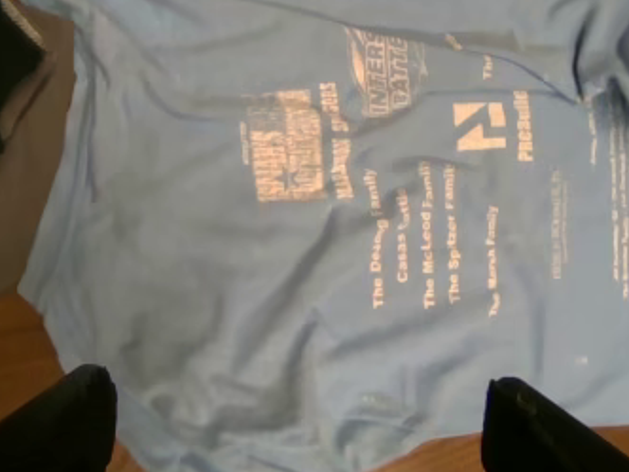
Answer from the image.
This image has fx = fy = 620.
Is the grey garment located at (449,133) positioned less than 20 centimetres from the arm's fingertips?
Options: No | Yes
No

